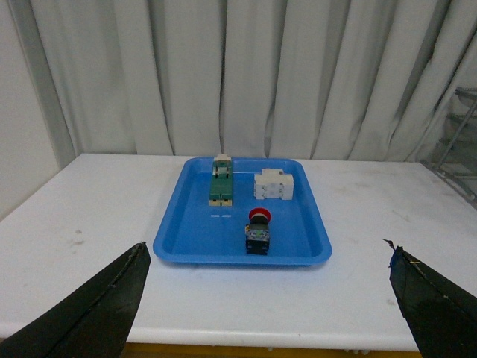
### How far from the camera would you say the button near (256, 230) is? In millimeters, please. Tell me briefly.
Roughly 460 mm.

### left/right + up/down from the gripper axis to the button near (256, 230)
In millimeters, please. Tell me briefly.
It's 20 mm to the right and 224 mm down.

